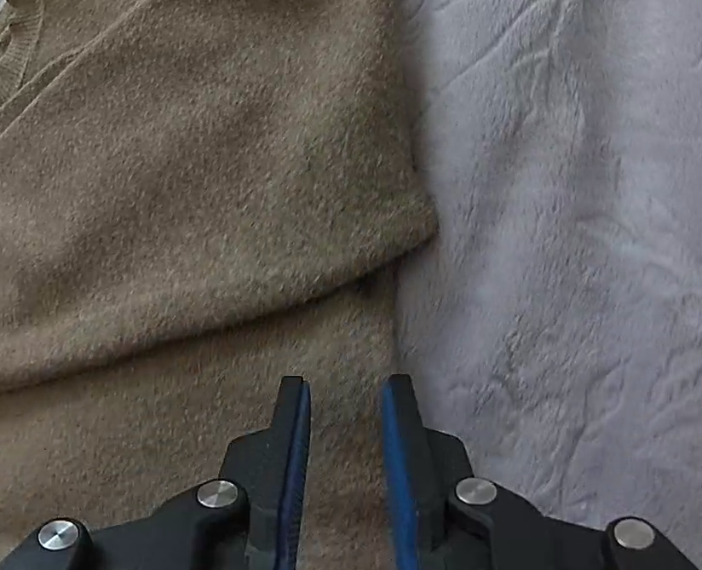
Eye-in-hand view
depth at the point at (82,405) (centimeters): 17
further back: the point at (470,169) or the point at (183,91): point at (183,91)
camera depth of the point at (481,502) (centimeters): 8
